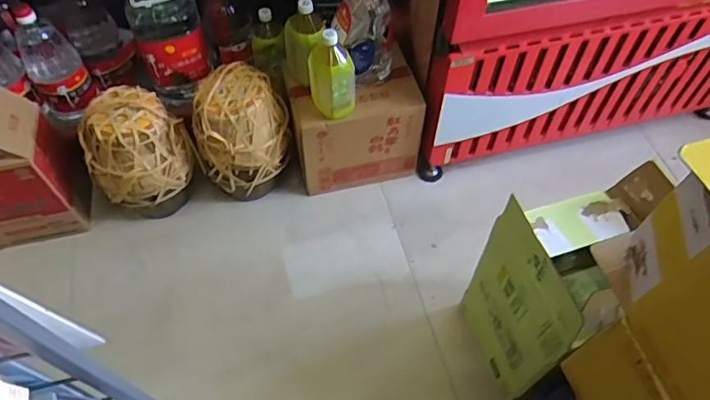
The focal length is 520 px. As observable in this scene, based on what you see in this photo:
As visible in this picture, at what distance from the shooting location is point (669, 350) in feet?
1.730

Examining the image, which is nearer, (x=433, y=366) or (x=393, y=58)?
(x=433, y=366)

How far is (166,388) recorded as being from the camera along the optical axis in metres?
1.064

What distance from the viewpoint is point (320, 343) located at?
1110 mm

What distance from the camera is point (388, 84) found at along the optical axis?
3.906ft

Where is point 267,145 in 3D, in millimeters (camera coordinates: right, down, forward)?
(-197, -123, 1168)

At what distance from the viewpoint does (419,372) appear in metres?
1.090

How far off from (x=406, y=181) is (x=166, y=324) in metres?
0.685

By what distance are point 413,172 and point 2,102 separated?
93.3 centimetres

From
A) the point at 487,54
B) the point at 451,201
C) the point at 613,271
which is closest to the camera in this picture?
the point at 613,271

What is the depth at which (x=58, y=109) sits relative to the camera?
1215 mm

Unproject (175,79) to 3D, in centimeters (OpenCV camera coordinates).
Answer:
(-41.6, -28.0, 119.7)

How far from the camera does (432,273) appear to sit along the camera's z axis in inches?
47.47

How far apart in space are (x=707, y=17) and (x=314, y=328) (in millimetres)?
1099

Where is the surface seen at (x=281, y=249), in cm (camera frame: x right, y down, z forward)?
(-17.6, 11.9, 124.0)

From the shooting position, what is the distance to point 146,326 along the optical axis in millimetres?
1148

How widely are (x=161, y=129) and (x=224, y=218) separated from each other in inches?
10.97

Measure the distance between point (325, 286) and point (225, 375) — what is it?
0.942 feet

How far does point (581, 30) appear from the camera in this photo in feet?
3.522

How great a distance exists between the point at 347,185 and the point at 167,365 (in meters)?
0.593

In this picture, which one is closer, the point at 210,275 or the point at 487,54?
the point at 487,54

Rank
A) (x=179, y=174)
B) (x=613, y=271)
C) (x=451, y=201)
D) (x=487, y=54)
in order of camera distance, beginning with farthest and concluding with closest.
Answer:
1. (x=451, y=201)
2. (x=179, y=174)
3. (x=487, y=54)
4. (x=613, y=271)

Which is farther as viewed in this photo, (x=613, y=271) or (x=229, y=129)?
(x=229, y=129)
